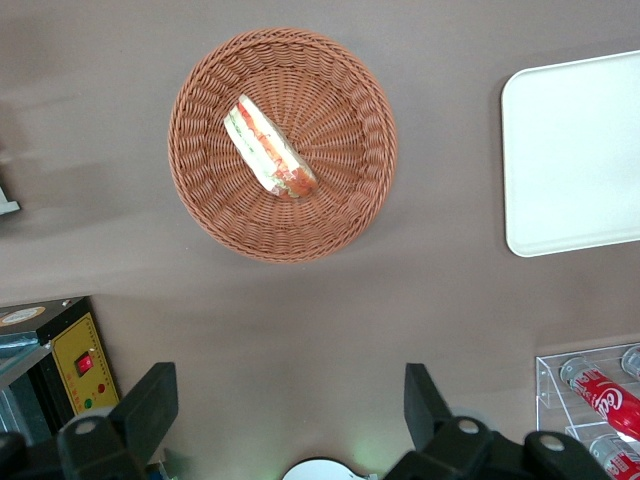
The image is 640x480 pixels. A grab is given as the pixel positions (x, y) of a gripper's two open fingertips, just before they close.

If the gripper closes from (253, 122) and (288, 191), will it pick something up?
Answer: No

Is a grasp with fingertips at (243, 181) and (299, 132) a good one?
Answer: Yes

